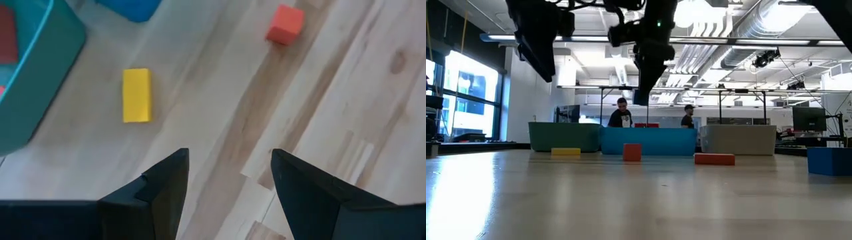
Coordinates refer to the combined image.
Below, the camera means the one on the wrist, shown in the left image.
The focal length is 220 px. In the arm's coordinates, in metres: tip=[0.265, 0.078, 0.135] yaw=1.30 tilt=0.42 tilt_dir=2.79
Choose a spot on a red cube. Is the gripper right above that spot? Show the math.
Red cube: pixel (286, 24)
Spot straight below the gripper: (219, 146)
Gap right in the image ≈ 0.073 m
Gap up in the image ≈ 0.136 m
Image right, in the arm's axes = (cos(yaw), sin(yaw)) = (cos(1.30), sin(1.30)) = (0.267, 0.964)
Image up, in the arm's axes = (-sin(yaw), cos(yaw)) = (-0.964, 0.267)
Move = gap right * image right + gap up * image up = 0.073 * (0.267, 0.964) + 0.136 * (-0.964, 0.267) = (-0.112, 0.107) m
New position = tip + move = (0.265, 0.078) + (-0.112, 0.107) = (0.153, 0.185) m
Distance to move = sqrt((-0.112)^2 + 0.107^2) = 0.155 m
Lined up (within 0.02 m)? 0.155 >= 0.02, so no
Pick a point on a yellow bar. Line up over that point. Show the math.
Yellow bar: pixel (136, 95)
Spot straight below the gripper: (219, 146)
Gap right in the image ≈ -0.093 m
Gap up in the image ≈ 0.059 m
Image right, in the arm's axes = (cos(yaw), sin(yaw)) = (cos(1.30), sin(1.30)) = (0.267, 0.964)
Image up, in the arm's axes = (-sin(yaw), cos(yaw)) = (-0.964, 0.267)
Move = gap right * image right + gap up * image up = -0.093 * (0.267, 0.964) + 0.059 * (-0.964, 0.267) = (-0.082, -0.074) m
New position = tip + move = (0.265, 0.078) + (-0.082, -0.074) = (0.183, 0.004) m
Distance to move = sqrt((-0.082)^2 + (-0.074)^2) = 0.110 m
Lined up already (within 0.02 m)? 0.110 >= 0.02, so no
